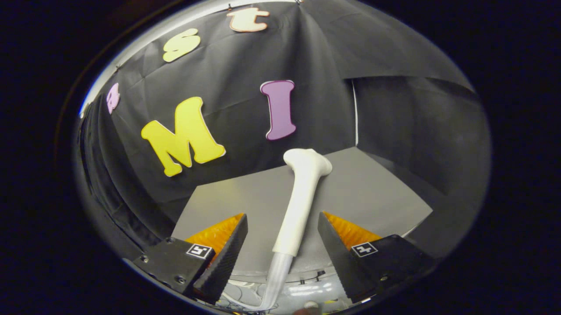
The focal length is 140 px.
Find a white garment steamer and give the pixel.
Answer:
(302, 192)

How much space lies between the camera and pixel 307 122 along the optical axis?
0.640 m

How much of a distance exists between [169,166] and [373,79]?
3.187ft

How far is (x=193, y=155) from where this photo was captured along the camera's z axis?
21.08 inches

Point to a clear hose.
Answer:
(278,280)

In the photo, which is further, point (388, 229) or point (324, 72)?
point (324, 72)

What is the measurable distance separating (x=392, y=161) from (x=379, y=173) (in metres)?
0.253

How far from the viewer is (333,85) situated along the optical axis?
500mm

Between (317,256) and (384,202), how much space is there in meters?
0.177

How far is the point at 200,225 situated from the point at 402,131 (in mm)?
695

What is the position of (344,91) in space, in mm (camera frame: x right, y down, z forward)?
(262, -341, 508)

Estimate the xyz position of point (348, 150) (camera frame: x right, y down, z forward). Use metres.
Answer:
(0.217, -0.035, 0.448)

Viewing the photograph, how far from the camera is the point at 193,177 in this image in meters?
0.587

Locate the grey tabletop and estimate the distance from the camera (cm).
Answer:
(377, 197), 24.1 cm

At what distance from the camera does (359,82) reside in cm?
43.3

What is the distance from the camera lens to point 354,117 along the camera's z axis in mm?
575

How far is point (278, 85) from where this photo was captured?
519mm

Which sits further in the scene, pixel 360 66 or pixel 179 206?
pixel 179 206

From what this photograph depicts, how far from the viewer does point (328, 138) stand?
66.5 cm

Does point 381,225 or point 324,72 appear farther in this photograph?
point 324,72
